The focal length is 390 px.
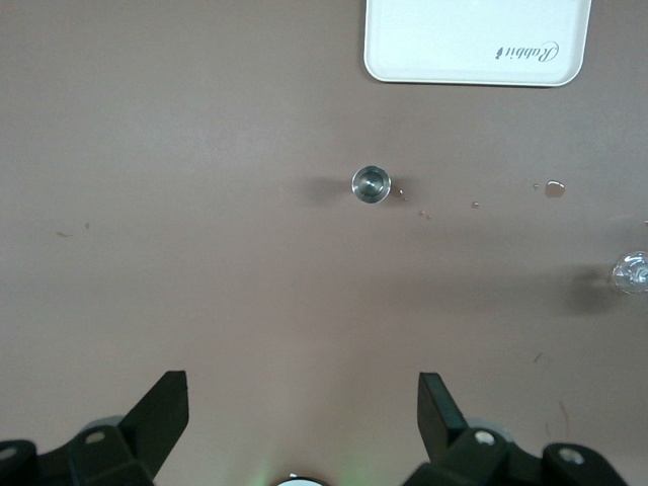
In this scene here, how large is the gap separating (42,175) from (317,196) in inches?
17.44

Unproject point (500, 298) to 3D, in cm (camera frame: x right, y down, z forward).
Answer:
(27.7, 8.1, 62.5)

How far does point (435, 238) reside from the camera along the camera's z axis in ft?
2.011

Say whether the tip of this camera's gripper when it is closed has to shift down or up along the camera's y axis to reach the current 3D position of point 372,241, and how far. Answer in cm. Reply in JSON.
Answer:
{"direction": "up", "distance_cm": 7.1}

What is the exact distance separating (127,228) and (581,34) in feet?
2.420

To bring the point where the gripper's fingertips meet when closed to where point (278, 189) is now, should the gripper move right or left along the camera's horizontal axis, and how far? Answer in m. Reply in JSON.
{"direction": "left", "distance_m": 0.065}

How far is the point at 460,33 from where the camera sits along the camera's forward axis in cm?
55.7

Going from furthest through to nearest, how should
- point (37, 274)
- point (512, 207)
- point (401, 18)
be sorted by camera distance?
point (37, 274), point (512, 207), point (401, 18)

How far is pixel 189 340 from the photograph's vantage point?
26.03 inches

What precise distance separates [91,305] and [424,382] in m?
0.672

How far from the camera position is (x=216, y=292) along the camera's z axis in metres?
0.644

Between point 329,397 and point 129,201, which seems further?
point 329,397

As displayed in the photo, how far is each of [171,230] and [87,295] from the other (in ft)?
0.620

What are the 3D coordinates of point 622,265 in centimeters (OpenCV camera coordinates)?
(45.9, 2.9, 60.6)

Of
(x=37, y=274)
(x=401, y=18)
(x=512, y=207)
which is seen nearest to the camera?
(x=401, y=18)

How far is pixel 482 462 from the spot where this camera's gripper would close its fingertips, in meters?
0.085

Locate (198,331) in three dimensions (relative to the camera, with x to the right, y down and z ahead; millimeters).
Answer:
(-215, 142, 658)

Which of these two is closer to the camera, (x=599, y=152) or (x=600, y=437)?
(x=599, y=152)

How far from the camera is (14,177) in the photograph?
2.050 ft

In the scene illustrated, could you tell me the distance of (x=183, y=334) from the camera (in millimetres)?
660

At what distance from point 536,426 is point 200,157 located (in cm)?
71.0

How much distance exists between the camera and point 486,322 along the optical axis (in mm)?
633

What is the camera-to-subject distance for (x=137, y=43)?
581mm

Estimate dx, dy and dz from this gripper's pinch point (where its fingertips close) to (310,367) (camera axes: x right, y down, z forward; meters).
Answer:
(-0.018, 0.139, 0.496)

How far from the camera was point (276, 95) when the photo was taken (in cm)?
58.5

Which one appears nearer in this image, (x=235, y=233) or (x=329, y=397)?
(x=235, y=233)

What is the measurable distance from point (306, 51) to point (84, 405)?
2.318 feet
